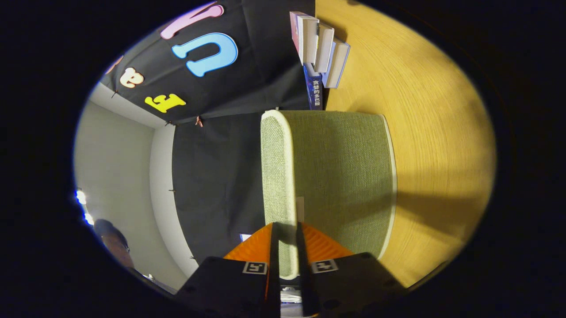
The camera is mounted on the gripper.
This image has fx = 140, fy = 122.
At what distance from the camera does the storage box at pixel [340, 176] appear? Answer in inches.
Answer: About 6.3 inches.
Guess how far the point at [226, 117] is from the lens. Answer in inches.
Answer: The point at [226, 117] sits about 42.4 inches away.
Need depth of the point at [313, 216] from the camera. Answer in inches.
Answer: Maybe 6.0 inches.
